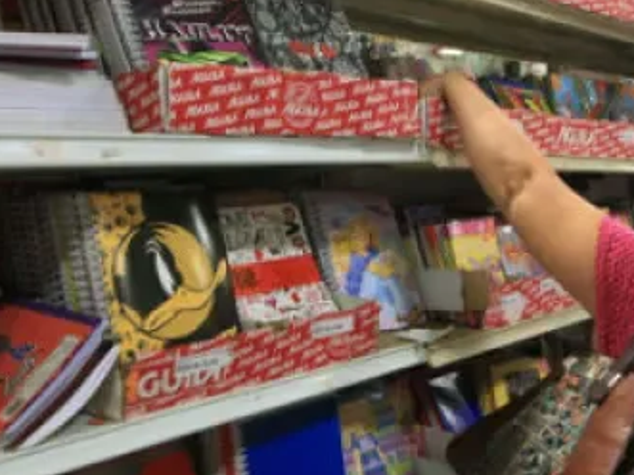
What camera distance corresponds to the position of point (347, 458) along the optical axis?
183 centimetres

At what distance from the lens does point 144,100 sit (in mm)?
1279

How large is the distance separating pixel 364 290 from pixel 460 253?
1.04 ft

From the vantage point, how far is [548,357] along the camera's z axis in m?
2.71

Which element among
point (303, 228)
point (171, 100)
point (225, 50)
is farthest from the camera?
point (303, 228)

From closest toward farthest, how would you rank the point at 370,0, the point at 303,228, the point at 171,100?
the point at 171,100 < the point at 303,228 < the point at 370,0

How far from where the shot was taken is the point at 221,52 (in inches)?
58.8

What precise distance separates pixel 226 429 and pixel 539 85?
1511 millimetres

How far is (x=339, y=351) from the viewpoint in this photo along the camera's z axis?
1.58 metres

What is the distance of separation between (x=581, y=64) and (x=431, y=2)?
1.41 m

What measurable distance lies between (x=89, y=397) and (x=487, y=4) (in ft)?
4.60

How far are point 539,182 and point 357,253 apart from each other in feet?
1.60

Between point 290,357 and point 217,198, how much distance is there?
41 centimetres

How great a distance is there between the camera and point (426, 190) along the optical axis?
271 cm

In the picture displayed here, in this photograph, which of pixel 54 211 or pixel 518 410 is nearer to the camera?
pixel 54 211

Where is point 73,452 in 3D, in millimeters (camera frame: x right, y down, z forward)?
(-357, 316, 1142)

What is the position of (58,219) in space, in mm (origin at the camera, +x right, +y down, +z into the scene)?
(-437, -29, 1339)

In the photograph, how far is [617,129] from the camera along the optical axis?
7.72ft

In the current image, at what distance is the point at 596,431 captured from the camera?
1.41m

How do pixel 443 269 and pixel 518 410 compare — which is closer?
pixel 518 410

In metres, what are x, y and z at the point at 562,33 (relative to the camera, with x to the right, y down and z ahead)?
(0.84, -0.70, 2.89)

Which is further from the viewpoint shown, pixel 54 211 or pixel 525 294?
pixel 525 294

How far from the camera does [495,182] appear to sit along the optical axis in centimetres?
166
